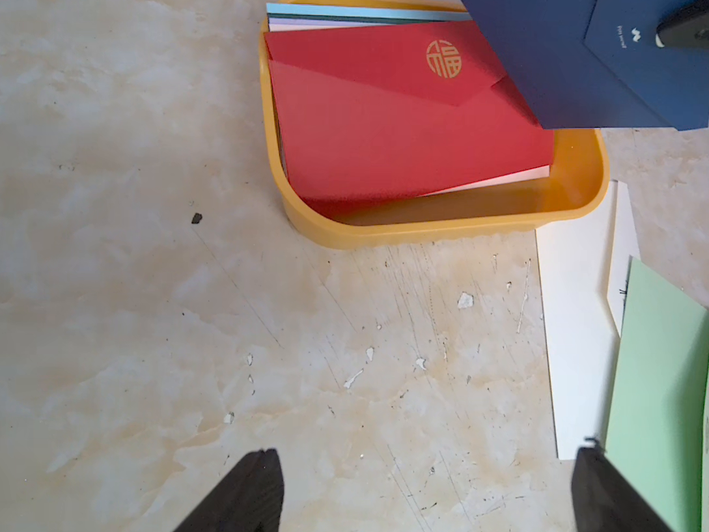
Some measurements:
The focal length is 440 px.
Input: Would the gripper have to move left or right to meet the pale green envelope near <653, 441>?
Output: right
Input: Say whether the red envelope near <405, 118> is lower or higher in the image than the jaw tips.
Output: higher
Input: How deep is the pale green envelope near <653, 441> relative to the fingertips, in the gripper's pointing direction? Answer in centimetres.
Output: ~17.1 cm
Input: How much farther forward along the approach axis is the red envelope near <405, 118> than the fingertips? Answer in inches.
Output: ~8.7 in
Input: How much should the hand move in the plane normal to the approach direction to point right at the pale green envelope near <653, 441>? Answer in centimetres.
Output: 18.4 cm to the right, then 20.5 cm down
